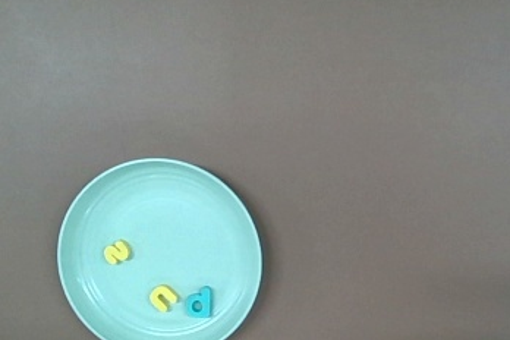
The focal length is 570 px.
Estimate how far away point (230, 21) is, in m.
0.537
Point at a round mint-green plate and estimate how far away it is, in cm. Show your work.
Pixel: (186, 227)
Edges: (57, 258), (261, 258)
Size in pixels = 261 - 57 = 204 px
Real size ≈ 19.8 cm
Depth = focal length × real size / size in pixels = 570 × 19.8 / 204 = 55.3 cm
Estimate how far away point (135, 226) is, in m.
0.564
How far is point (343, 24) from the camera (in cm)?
53.6
